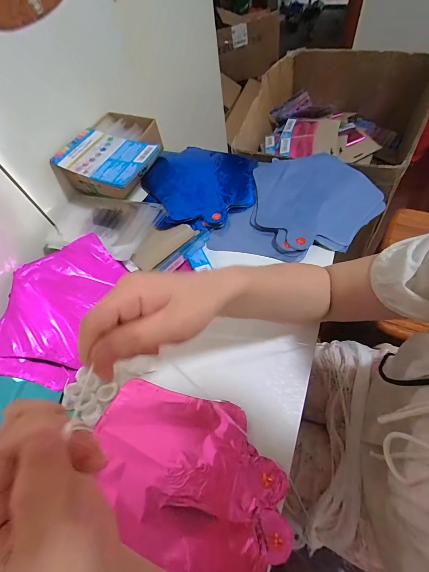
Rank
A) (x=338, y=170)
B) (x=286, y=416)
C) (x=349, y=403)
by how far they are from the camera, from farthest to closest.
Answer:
(x=338, y=170) → (x=349, y=403) → (x=286, y=416)

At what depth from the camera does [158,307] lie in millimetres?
183

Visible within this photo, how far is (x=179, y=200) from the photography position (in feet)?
1.803

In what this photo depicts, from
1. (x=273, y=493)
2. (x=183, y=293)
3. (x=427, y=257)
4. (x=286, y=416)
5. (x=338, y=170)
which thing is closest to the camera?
(x=183, y=293)

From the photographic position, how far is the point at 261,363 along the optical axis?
15.34 inches

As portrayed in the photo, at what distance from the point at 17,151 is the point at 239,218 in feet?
1.355

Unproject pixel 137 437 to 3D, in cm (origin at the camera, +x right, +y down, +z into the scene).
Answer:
(-9.5, 18.9, 35.0)

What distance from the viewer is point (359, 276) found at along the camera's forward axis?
0.329 meters

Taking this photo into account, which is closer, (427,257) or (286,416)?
(427,257)

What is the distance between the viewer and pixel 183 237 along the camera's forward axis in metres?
0.517

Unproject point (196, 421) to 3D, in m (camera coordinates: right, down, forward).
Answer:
(-0.022, 0.168, 0.351)

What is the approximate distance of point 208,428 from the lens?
34.5cm

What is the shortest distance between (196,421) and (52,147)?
0.597m

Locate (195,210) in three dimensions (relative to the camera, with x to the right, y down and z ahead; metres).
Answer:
(-0.036, -0.144, 0.538)

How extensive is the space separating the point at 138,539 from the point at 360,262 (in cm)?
39.1

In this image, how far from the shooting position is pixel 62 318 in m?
0.452

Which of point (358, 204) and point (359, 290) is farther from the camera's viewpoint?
point (358, 204)

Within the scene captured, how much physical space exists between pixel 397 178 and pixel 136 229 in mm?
552

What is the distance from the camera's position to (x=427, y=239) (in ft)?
0.895

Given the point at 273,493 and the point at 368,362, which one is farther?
the point at 368,362

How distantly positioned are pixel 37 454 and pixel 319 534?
511mm

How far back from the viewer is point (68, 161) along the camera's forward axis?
535mm

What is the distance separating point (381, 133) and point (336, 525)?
1124 mm
